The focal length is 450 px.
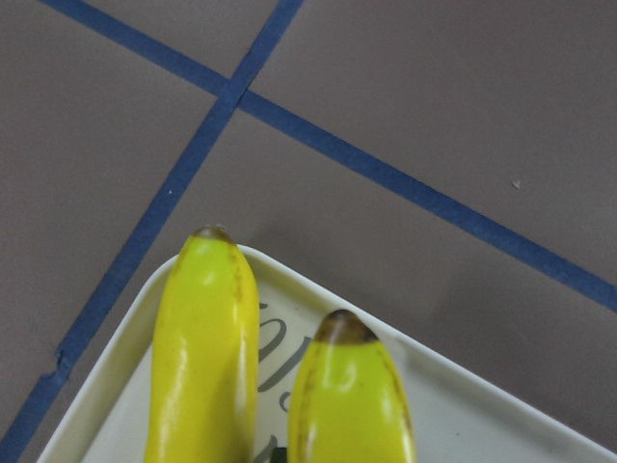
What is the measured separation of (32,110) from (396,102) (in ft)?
0.53

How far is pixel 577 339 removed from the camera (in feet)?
0.59

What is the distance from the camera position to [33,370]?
7.12 inches

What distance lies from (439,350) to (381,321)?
27mm

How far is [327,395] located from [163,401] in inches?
2.19

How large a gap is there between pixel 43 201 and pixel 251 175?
90 mm

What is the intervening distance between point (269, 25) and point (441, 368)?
167 millimetres

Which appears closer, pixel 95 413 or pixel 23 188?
pixel 95 413

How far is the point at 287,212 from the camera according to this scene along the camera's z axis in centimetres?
19.1

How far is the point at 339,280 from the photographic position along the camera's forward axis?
0.609ft

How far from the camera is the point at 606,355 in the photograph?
0.589 feet

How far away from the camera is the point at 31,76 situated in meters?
0.20

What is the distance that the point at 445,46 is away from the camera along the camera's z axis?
0.20m

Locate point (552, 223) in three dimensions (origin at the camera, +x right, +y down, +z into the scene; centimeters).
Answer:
(10.3, -0.5, 18.9)

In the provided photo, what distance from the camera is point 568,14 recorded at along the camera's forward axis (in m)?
0.20

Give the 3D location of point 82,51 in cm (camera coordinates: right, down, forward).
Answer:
(-10.4, -8.3, 20.4)

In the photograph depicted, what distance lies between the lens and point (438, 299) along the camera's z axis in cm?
18.4

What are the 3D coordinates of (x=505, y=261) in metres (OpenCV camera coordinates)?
(0.082, 0.012, 0.186)

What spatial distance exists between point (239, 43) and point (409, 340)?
5.88 inches
